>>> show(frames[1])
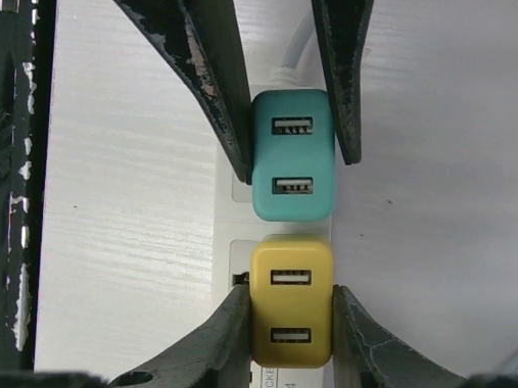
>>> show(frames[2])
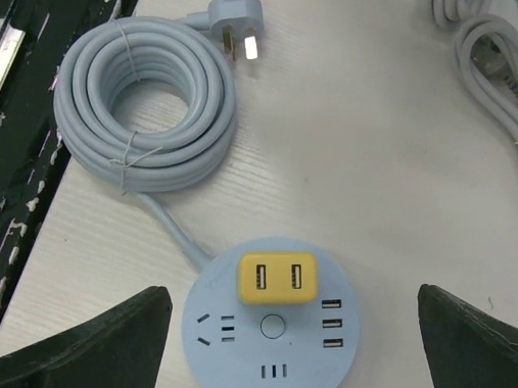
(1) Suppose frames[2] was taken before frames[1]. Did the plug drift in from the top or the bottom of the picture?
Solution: the bottom
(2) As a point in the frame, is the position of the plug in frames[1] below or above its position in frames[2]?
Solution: above
